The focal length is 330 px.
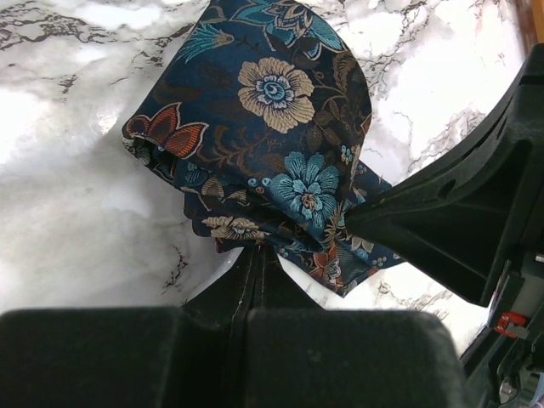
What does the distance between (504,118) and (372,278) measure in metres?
0.147

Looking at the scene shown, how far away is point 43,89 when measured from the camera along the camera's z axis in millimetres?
115

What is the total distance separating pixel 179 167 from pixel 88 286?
0.195ft

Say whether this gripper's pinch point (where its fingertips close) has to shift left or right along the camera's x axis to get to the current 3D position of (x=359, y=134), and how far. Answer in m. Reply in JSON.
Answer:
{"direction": "right", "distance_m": 0.040}

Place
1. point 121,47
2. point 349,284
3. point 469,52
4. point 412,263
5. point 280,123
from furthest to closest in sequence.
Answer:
point 469,52 → point 349,284 → point 412,263 → point 121,47 → point 280,123

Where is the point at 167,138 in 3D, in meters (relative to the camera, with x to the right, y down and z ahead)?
(-0.033, -0.021, 0.101)

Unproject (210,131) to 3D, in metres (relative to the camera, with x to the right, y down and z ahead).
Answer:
(-0.019, -0.023, 0.100)

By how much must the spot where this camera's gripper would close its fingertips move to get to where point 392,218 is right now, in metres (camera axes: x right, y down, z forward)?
(0.064, -0.013, 0.015)

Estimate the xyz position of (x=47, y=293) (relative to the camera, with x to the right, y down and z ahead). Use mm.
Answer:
(-82, 31, 119)

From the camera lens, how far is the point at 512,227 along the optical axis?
4.31 inches

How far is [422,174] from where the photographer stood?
155 millimetres

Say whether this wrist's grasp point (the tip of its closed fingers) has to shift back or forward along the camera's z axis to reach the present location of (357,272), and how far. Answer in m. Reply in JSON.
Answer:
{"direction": "forward", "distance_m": 0.057}

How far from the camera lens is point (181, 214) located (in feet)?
0.481

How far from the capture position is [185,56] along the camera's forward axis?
10.5cm

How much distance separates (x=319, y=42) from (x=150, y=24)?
71mm

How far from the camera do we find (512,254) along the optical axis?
4.66 inches

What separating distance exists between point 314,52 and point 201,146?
5.1 cm

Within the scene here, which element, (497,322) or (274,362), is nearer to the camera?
(274,362)

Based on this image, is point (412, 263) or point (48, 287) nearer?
point (48, 287)

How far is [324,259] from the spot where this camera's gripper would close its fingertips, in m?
0.053

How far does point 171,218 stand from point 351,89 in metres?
0.090

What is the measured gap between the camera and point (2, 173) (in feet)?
0.360

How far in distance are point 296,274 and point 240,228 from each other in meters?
0.077

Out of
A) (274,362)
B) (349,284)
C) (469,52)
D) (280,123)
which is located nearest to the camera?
(274,362)

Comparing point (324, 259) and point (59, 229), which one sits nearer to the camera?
point (59, 229)

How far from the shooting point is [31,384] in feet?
0.097

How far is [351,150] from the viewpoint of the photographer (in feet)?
0.408
